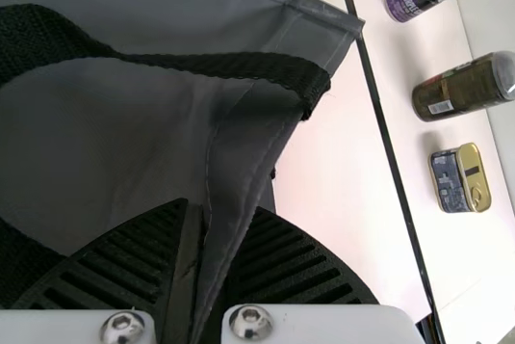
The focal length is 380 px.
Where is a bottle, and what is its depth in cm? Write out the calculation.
Location: (495, 79)
Endpoints: (473, 60), (485, 106)
Size in the image = √((485 − 473)² + (106 − 60)²) = 48 px
Real size ≈ 6.4 cm
Distance = focal length × real size / size in the image = 380 × 6.4 / 48 = 50.7 cm
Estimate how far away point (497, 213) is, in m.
0.664
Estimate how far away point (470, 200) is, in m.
0.541
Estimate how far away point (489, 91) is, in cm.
48.9
